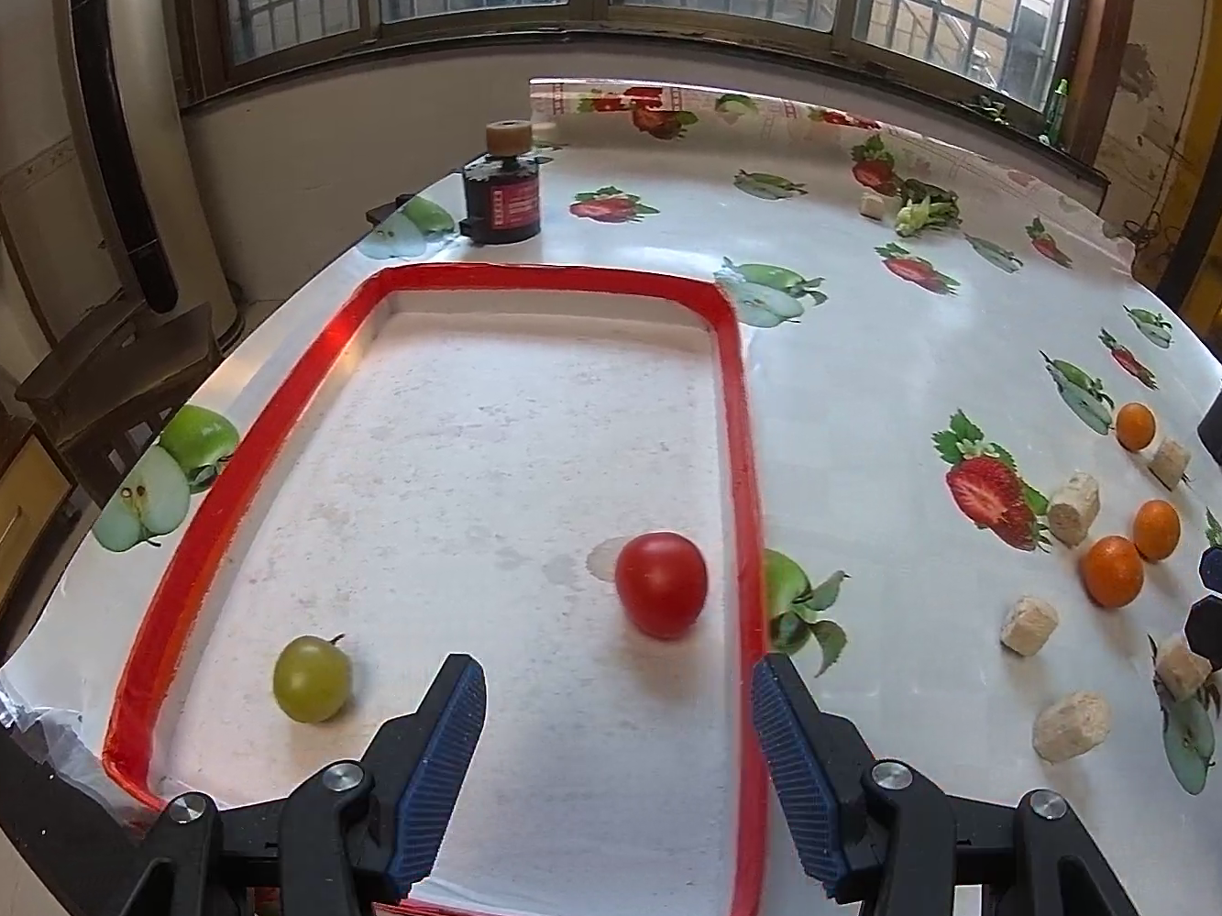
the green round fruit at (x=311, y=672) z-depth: 6 in
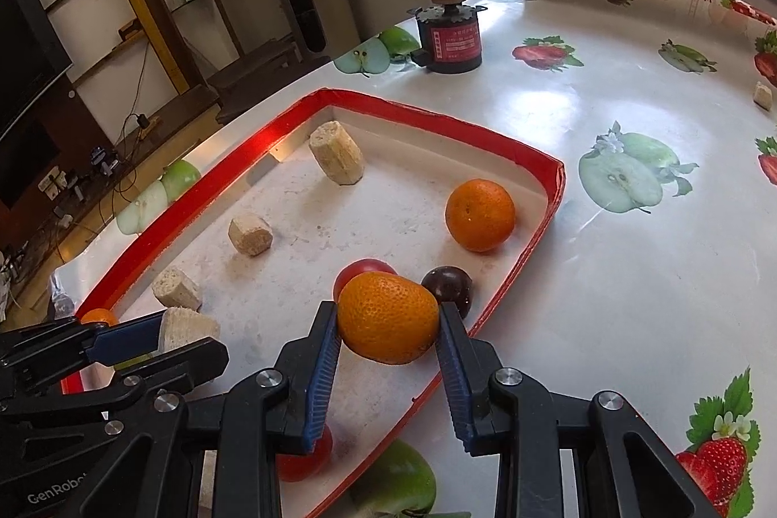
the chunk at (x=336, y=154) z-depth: 8 in
